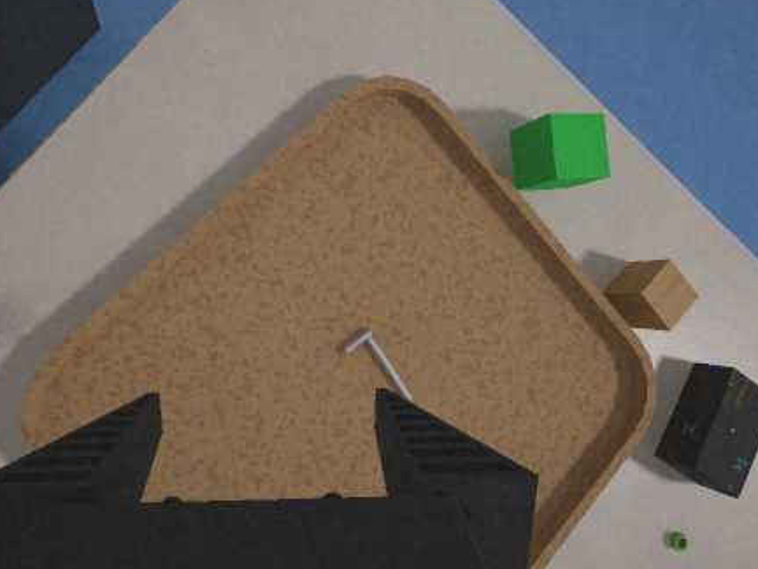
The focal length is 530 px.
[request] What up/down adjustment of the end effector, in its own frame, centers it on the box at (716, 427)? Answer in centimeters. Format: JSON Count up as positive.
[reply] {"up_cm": -8.9}
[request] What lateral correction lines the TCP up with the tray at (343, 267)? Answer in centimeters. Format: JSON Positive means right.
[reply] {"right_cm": 3.5}
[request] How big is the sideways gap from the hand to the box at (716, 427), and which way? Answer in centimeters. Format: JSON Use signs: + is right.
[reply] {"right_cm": 26.4}
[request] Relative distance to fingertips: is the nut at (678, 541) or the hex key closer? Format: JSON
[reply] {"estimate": "hex key"}
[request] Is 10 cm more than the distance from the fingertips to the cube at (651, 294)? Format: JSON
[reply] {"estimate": false}
